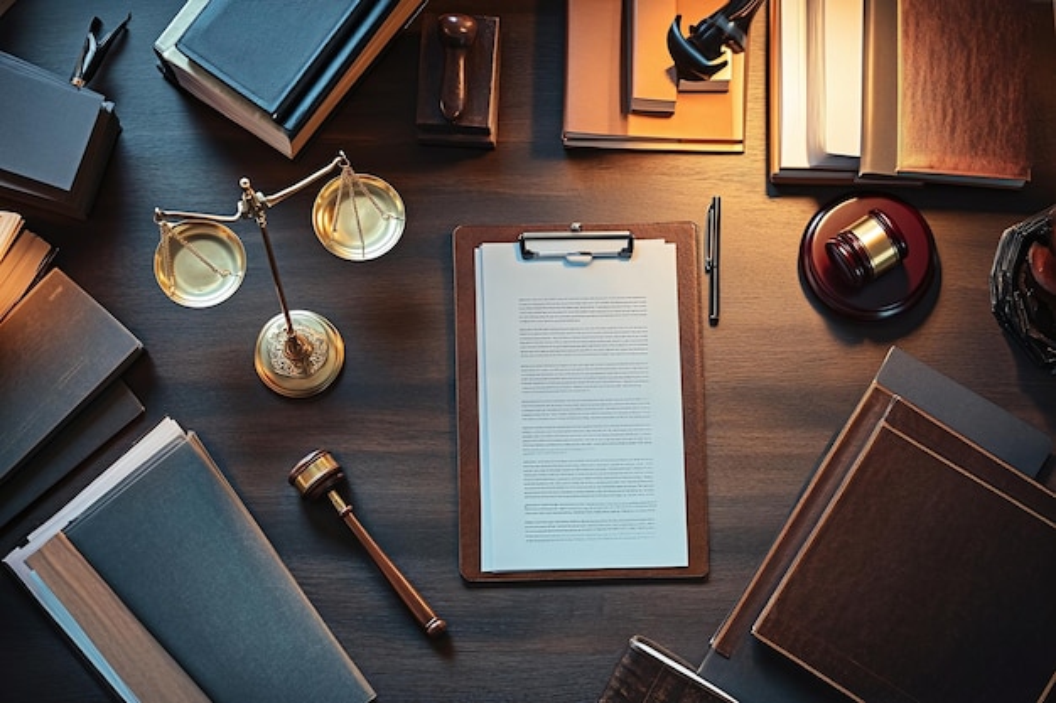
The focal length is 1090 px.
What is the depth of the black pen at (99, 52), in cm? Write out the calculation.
Edges: (129, 13), (79, 88)
Actual size parallel to the image plane ~ 9.2 cm
Size in the image = sqrt((129 - 79)**2 + (88 - 13)**2) = 90 px
Depth = focal length * actual size / size in the image = 1090 * 9.2 / 90 = 111.4 cm
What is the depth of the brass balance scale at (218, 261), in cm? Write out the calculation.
Edges: (153, 220), (406, 220)
Actual size parallel to the image plane ~ 22.8 cm
Size in the image = 406 - 153 = 253 px
Depth = focal length * actual size / size in the image = 1090 * 22.8 / 253 = 98.2 cm
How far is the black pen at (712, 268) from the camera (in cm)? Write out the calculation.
Edges: (712, 197), (712, 326)
Actual size parallel to the image plane ~ 13.3 cm
Size in the image = 326 - 197 = 129 px
Depth = focal length * actual size / size in the image = 1090 * 13.3 / 129 = 112.4 cm
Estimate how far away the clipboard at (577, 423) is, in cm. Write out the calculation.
Edges: (575, 222), (575, 580)
Actual size parallel to the image plane ~ 35.7 cm
Size in the image = 580 - 222 = 358 px
Depth = focal length * actual size / size in the image = 1090 * 35.7 / 358 = 108.7 cm
